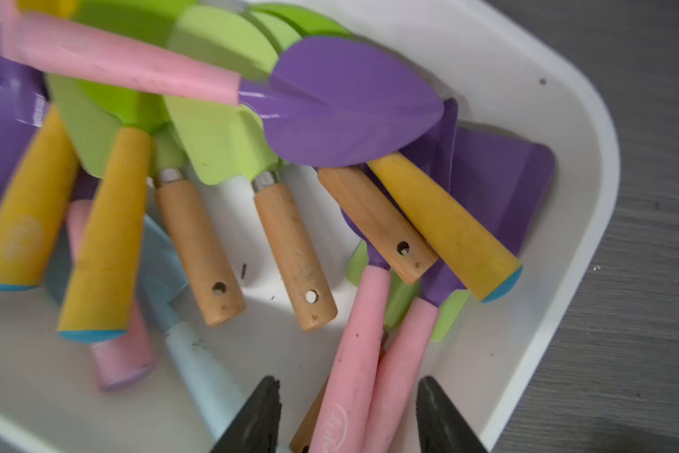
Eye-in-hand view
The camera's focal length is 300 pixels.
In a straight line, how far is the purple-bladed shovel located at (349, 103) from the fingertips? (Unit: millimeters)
120 millimeters

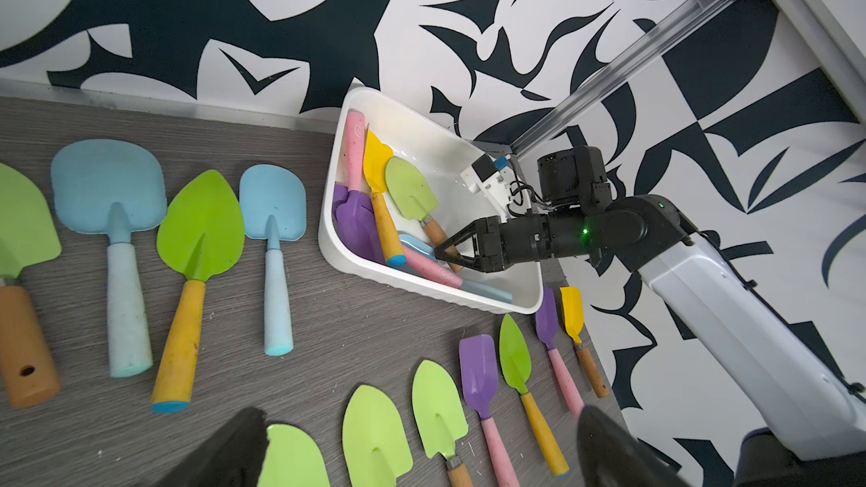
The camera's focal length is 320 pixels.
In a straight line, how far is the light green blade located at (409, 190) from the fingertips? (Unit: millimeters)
417 millimeters

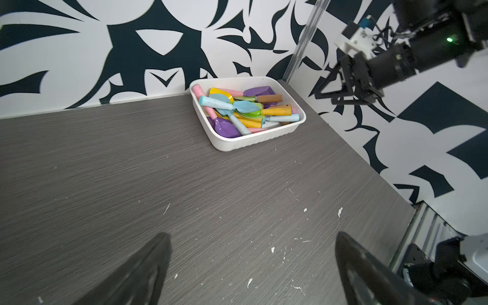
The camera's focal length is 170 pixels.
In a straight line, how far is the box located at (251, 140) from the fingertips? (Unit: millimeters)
400 millimeters

